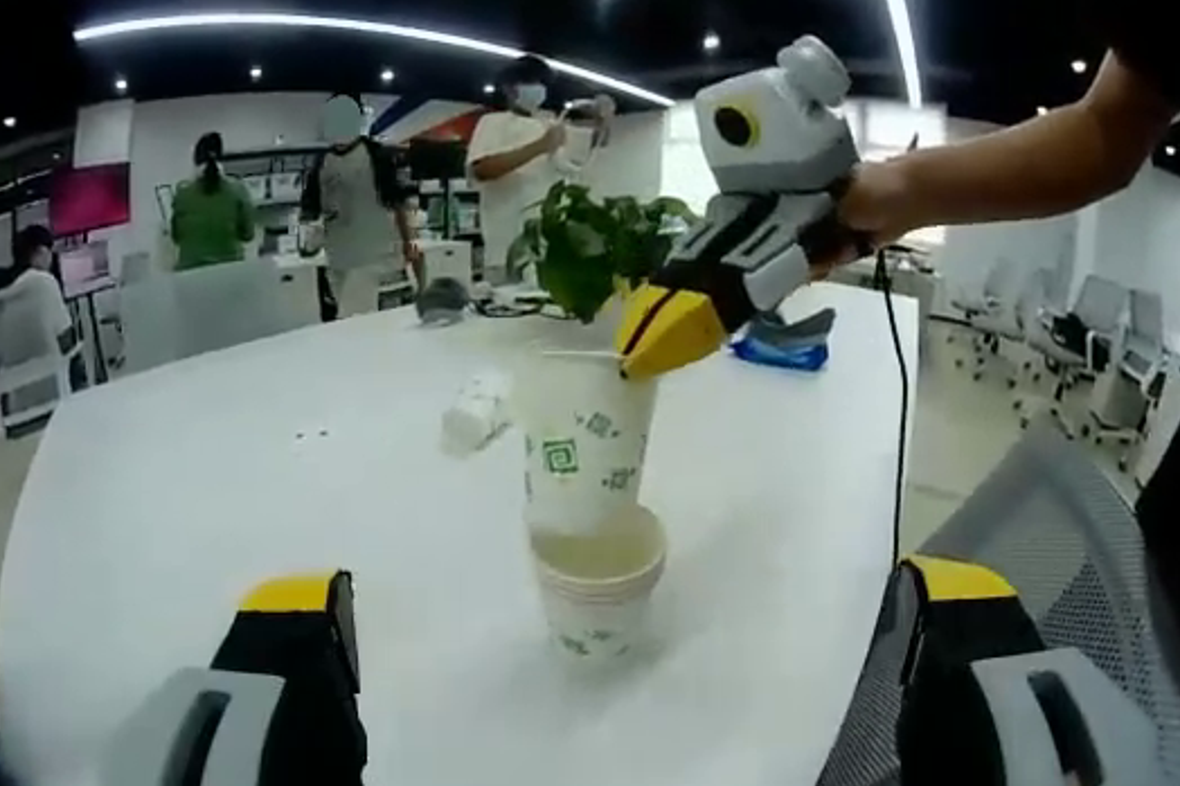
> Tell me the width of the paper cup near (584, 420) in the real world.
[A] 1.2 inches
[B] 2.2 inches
[B]
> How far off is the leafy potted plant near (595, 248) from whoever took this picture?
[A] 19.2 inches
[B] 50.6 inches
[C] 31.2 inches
[C]
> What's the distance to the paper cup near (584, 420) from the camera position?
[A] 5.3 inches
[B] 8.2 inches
[B]
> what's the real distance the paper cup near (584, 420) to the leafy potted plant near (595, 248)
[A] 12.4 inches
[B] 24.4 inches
[B]
